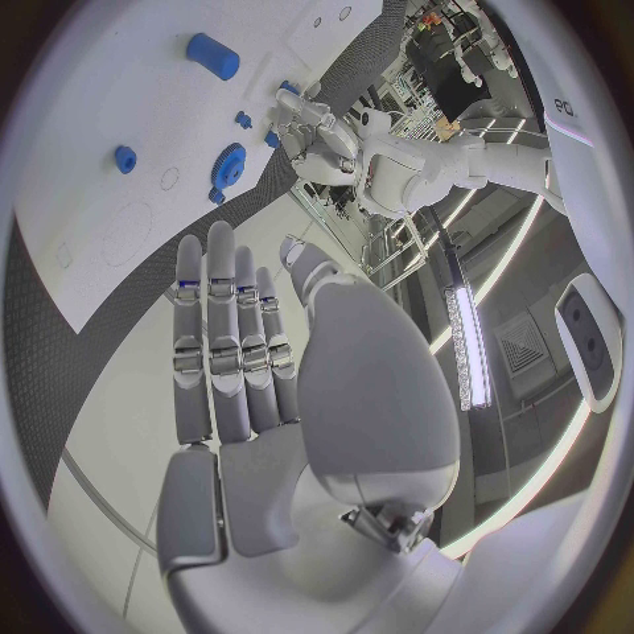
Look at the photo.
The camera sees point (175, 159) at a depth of 12.3cm.
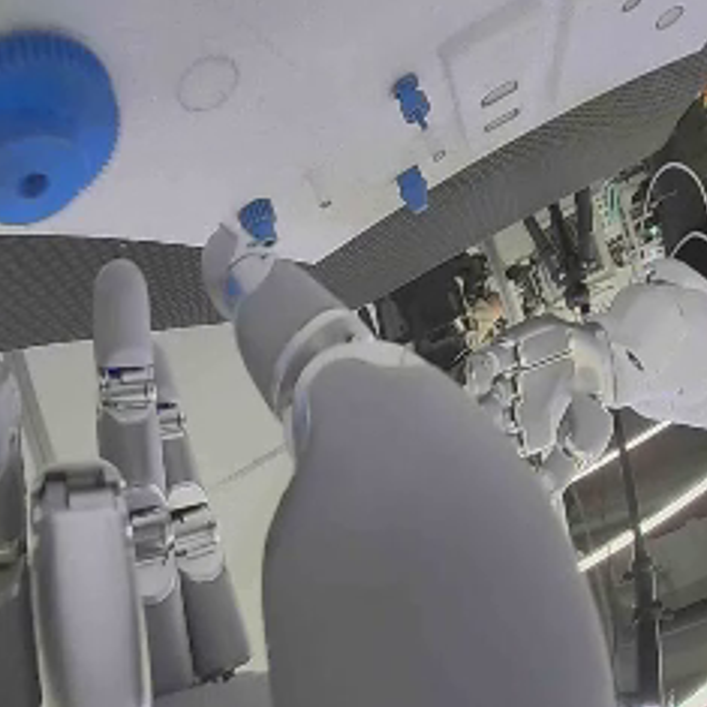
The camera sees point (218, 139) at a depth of 17.0cm.
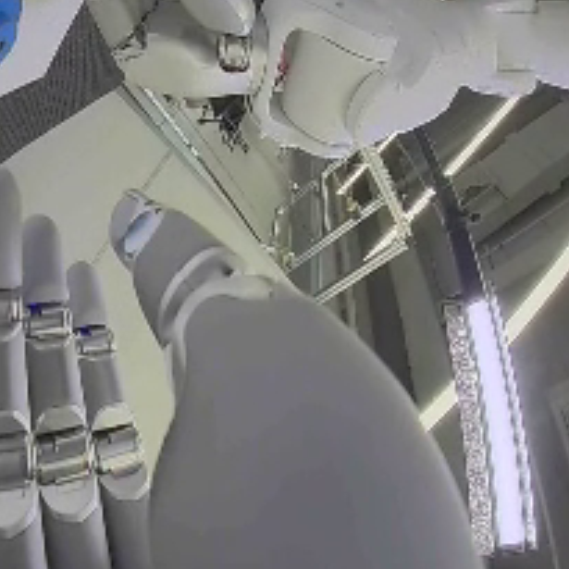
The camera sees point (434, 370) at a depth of 279.7cm.
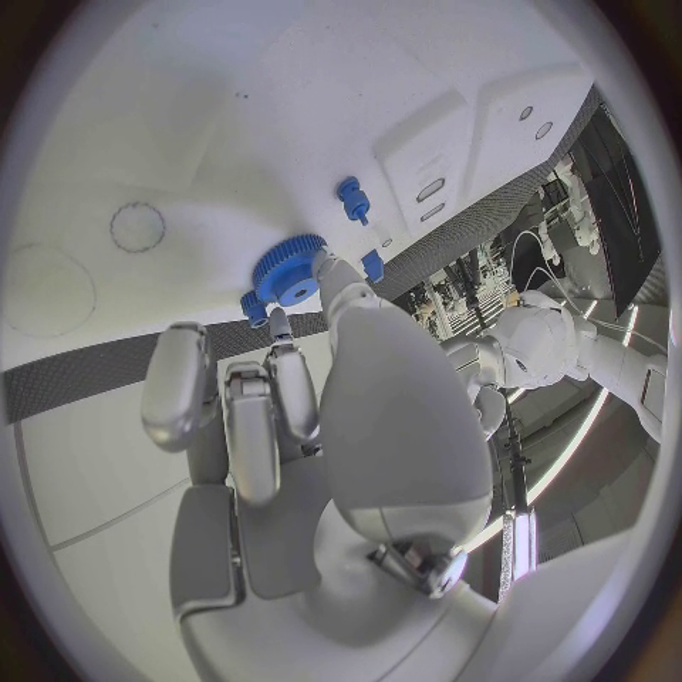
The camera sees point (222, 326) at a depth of 18.7cm.
